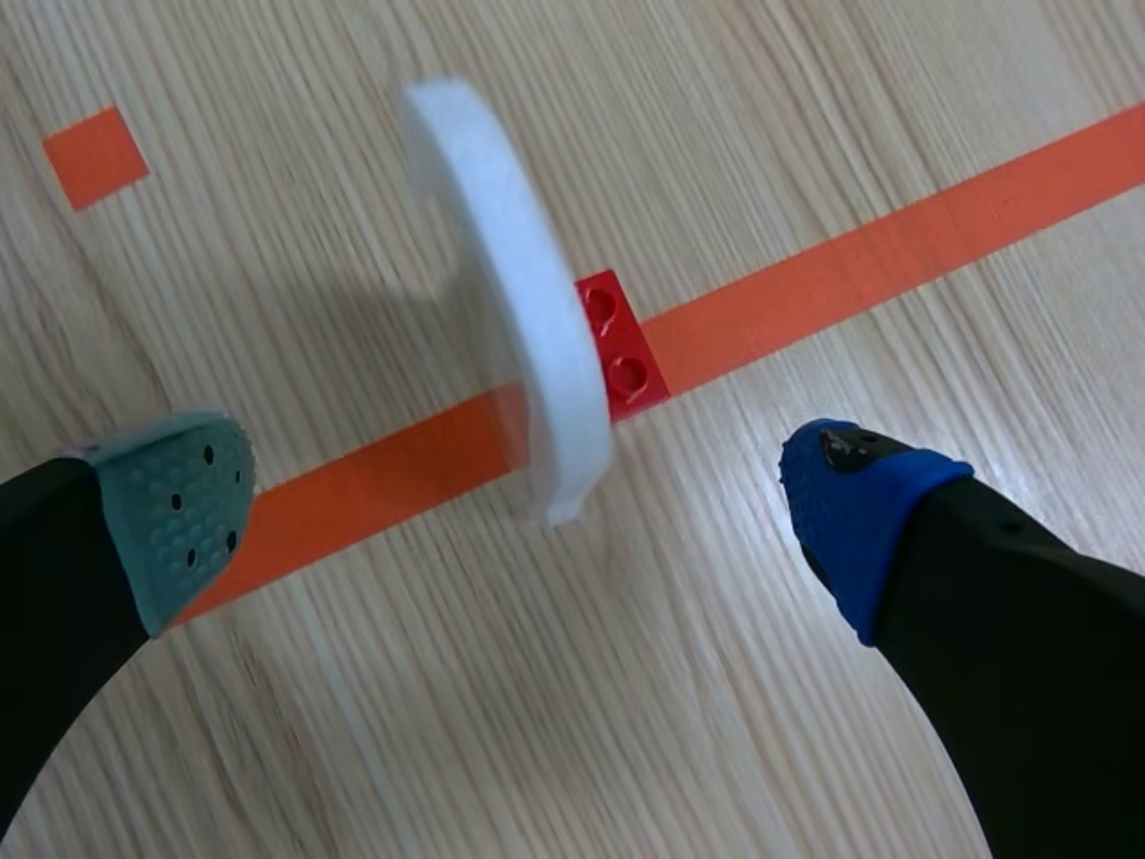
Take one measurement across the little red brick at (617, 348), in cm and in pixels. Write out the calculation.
Actual size ≈ 3.5 cm
Opposite edges: (588, 278), (643, 409)
Size in the image = sqrt((643 - 588)^2 + (409 - 278)^2) = 142 px
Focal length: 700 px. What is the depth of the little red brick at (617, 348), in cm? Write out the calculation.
Depth = focal length * actual size / size in the image = 700 * 3.5 / 142 = 17.3 cm
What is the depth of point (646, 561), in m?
0.17
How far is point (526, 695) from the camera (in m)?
0.17
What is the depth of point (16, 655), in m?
0.08
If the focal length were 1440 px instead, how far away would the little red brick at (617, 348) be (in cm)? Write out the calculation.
Depth = focal length * actual size / size in the image = 1440 * 3.5 / 142 = 35.5 cm
